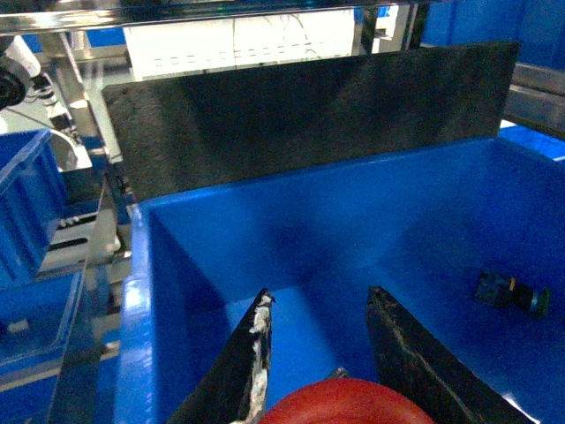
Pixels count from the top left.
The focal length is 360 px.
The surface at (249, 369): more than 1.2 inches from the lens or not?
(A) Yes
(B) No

(A) Yes

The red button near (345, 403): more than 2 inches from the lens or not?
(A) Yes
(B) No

(A) Yes

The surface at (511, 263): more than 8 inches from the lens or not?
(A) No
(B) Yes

(B) Yes

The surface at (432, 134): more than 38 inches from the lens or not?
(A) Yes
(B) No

(B) No

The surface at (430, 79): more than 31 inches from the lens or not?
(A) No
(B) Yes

(A) No

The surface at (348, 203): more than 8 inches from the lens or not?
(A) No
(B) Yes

(B) Yes

